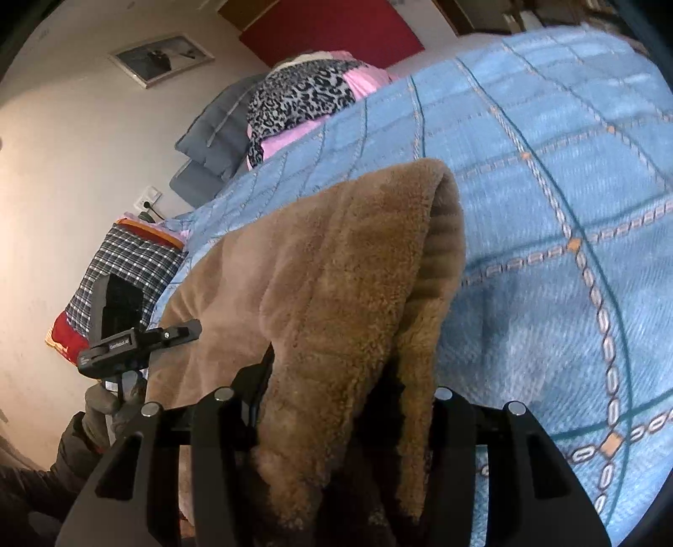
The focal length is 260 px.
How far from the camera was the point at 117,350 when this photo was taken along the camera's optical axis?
0.171 metres

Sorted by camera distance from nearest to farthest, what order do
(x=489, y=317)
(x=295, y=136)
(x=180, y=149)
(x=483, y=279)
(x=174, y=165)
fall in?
(x=489, y=317) → (x=483, y=279) → (x=295, y=136) → (x=180, y=149) → (x=174, y=165)

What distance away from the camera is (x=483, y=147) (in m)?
0.236

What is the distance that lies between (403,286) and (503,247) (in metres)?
0.132

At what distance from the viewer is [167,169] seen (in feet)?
4.269

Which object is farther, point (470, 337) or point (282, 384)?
point (470, 337)

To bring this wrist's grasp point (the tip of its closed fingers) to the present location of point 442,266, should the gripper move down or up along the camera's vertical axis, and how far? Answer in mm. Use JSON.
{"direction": "up", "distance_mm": 41}

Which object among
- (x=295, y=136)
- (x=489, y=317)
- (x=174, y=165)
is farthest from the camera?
(x=174, y=165)

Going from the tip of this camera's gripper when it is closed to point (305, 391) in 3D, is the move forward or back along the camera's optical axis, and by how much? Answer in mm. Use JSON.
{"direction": "back", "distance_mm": 54}

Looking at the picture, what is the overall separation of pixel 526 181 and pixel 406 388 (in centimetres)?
21.8

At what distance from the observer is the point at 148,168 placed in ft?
3.901

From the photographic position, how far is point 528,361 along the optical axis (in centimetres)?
10.3

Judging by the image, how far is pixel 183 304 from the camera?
222 mm

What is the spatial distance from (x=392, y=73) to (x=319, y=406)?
7.708 ft

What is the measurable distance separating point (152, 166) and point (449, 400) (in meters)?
1.783

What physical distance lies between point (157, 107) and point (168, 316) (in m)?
2.013

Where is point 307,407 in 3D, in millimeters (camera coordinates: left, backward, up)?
(8, -73, -39)

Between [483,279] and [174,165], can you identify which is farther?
[174,165]

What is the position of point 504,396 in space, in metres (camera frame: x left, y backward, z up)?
(-0.089, -0.103, -0.061)

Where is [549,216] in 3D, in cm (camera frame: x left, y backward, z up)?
(-16.7, -14.2, 4.8)

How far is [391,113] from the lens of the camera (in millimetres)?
453

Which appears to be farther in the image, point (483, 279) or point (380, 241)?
point (483, 279)

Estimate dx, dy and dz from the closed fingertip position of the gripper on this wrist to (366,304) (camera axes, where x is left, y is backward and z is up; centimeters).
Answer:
(-1.0, 4.5, 2.8)

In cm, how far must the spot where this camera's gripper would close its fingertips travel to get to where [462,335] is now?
8.2

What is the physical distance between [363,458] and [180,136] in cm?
204.2

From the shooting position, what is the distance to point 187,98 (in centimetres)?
150.2

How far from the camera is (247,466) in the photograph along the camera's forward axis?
0.212 feet
